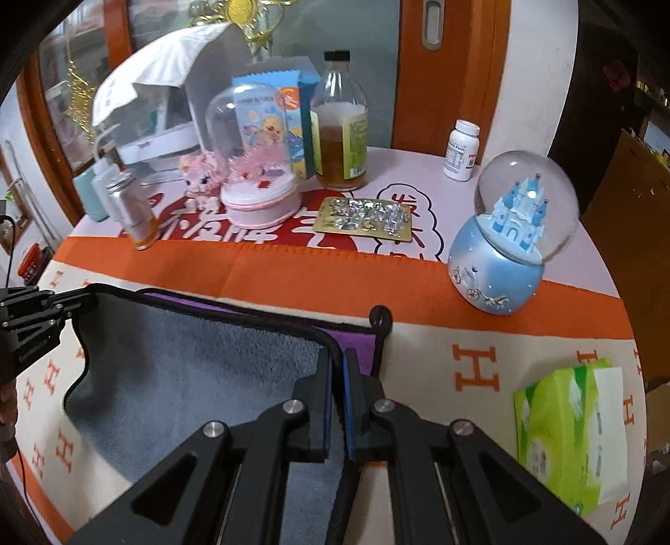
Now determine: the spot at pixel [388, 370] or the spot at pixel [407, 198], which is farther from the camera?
The farther one is the spot at pixel [407, 198].
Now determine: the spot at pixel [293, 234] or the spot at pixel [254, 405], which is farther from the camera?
The farther one is the spot at pixel [293, 234].
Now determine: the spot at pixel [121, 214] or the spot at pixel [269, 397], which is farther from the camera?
The farther one is the spot at pixel [121, 214].
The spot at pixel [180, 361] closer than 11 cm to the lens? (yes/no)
no
